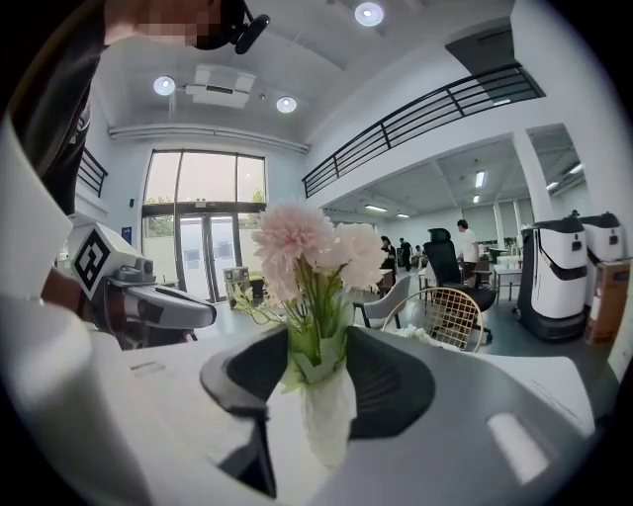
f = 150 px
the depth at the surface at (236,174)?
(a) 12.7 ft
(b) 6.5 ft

a

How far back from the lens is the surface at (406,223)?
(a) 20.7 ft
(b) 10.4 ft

a

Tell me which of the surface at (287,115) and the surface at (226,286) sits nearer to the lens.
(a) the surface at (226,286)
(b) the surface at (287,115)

a

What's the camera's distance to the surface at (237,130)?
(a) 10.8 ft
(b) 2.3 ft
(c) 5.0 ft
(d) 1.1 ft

a

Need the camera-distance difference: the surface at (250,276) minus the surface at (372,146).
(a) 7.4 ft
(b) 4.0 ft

b

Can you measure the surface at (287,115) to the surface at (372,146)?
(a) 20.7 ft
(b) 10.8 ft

b

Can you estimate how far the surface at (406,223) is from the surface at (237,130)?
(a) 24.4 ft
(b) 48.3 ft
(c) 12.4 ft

a

